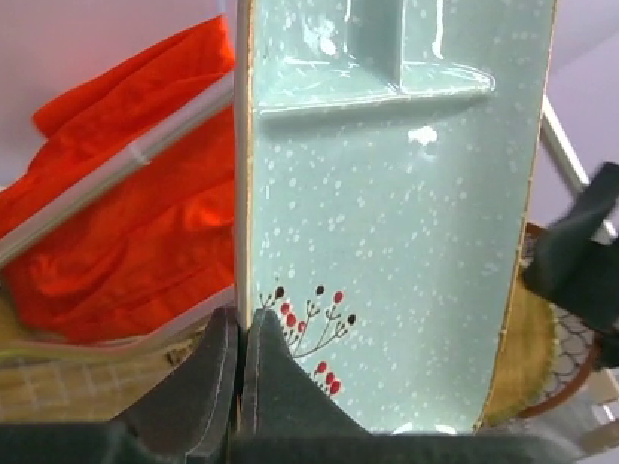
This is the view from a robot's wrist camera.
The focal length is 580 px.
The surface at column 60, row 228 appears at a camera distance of 55.1 cm.
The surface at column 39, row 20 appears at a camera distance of 54.0 cm.
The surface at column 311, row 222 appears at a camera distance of 17.5 cm.
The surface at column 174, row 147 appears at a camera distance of 52.0 cm.
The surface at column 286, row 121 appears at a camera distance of 15.4 cm.
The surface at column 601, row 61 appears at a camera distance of 98.2 cm.
